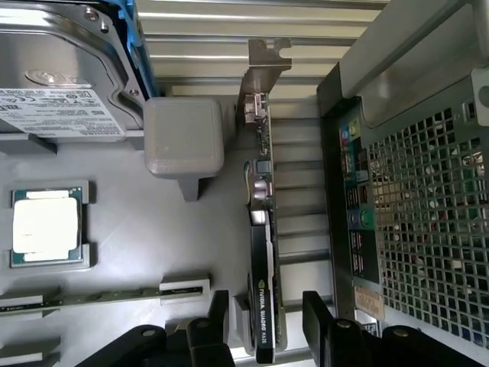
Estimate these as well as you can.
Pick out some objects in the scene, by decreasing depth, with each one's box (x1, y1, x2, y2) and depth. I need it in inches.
1. gray plastic block: [3, 180, 94, 208]; 8.7 in
2. gray plastic block: [0, 133, 57, 155]; 8.5 in
3. gray plastic block: [159, 274, 211, 305]; 8.5 in
4. gray plastic block: [126, 130, 144, 151]; 8.3 in
5. computer processor chip: [11, 187, 83, 267]; 8.3 in
6. gray plastic block: [0, 287, 60, 322]; 8.0 in
7. gray plastic block: [234, 295, 254, 356]; 8.0 in
8. silver hard drive: [0, 1, 151, 141]; 5.2 in
9. gray plastic block: [144, 97, 224, 201]; 4.2 in

